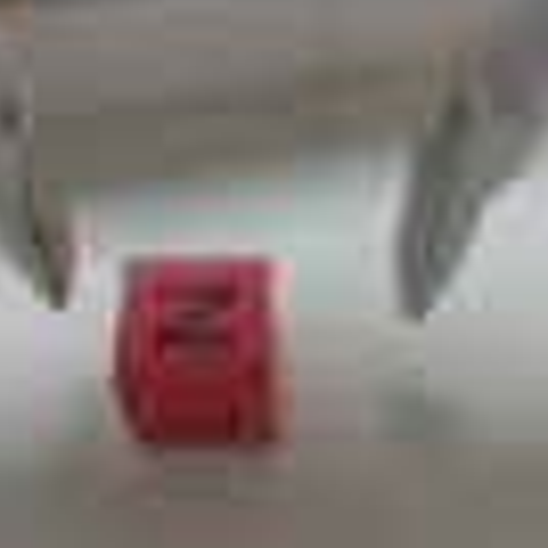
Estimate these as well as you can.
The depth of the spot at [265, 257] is 19.4 centimetres.
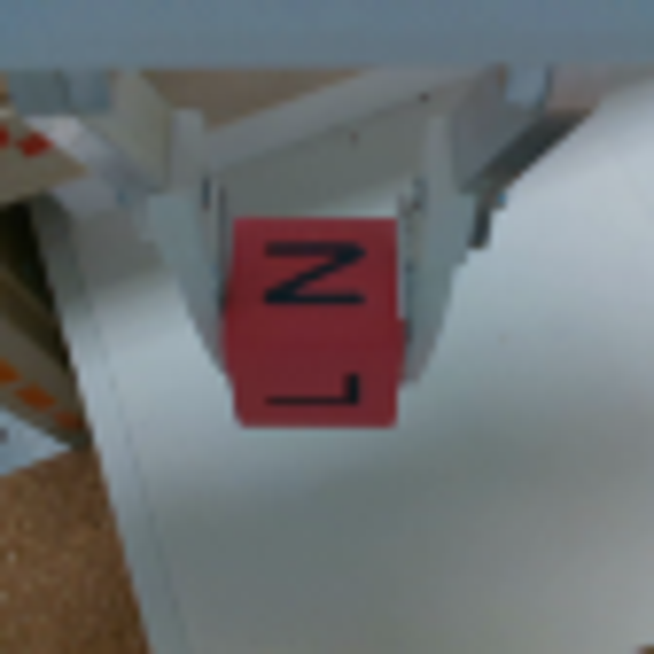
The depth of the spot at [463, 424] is 27.5 centimetres.
